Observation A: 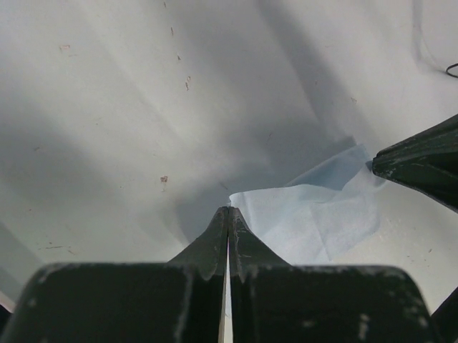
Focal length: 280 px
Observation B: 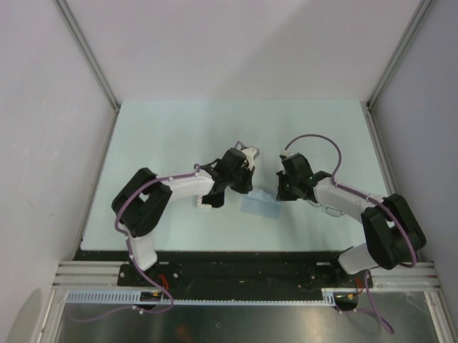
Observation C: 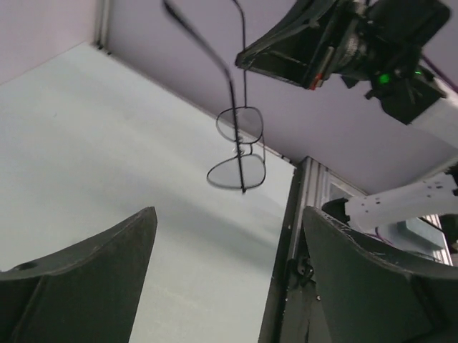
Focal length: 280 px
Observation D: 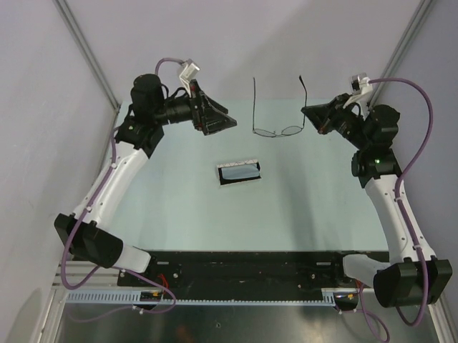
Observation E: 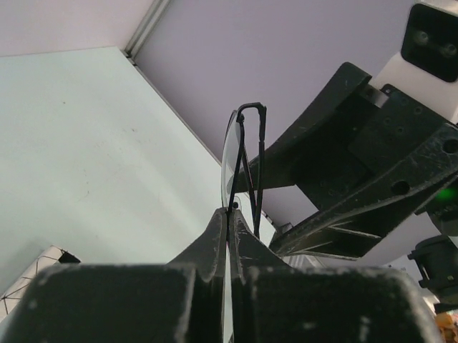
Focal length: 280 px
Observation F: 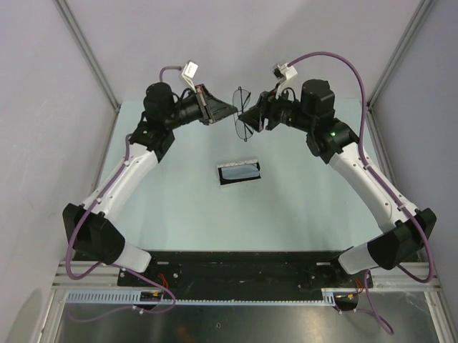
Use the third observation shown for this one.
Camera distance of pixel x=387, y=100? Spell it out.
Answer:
fourteen inches
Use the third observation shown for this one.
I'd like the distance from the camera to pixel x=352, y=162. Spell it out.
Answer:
thirty-four inches
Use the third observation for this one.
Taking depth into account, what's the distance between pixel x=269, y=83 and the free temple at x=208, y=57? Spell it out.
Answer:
seven inches
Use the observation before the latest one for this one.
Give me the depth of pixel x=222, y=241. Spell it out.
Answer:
four inches
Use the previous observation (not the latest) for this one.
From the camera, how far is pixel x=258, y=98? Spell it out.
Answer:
thirty inches
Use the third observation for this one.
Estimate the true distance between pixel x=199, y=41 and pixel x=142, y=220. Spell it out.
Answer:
twenty-nine inches
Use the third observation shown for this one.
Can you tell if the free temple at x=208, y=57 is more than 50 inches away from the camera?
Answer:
no
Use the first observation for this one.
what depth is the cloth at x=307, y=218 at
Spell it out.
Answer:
eight inches
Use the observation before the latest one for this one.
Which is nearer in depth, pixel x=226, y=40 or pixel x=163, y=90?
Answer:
pixel x=226, y=40
